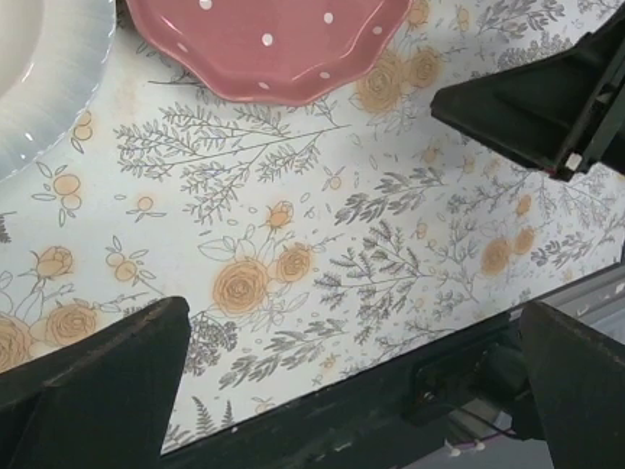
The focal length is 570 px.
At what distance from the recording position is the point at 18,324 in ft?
1.06

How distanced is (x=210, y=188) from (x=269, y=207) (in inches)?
1.75

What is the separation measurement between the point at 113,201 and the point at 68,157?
0.03 metres

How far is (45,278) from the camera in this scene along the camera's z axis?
0.32 m

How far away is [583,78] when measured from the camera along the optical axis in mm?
303

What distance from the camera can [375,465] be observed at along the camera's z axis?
52.3 cm

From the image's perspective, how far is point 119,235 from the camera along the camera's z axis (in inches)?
13.22

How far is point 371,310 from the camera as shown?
460 millimetres

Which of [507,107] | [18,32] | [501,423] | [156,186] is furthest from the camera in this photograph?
[501,423]

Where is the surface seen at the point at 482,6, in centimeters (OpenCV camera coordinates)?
(13.0, -17.4, 42.6)

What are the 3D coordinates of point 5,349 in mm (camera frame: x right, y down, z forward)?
(-168, 63, 322)

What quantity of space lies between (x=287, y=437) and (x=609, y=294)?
443 mm

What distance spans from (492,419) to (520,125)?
0.38 meters

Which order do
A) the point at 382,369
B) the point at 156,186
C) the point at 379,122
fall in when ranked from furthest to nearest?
1. the point at 382,369
2. the point at 379,122
3. the point at 156,186

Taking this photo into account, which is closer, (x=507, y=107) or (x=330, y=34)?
(x=507, y=107)

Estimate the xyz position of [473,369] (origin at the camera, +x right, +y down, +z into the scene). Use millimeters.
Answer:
(159, 133, 546)

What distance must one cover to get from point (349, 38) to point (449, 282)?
0.784 ft

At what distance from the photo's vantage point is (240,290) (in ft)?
1.28

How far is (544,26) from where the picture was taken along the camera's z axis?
1.535 ft

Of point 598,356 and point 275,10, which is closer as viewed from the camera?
point 598,356

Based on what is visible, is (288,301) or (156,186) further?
(288,301)

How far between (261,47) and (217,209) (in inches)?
4.00

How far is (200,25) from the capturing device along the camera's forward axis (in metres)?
0.32
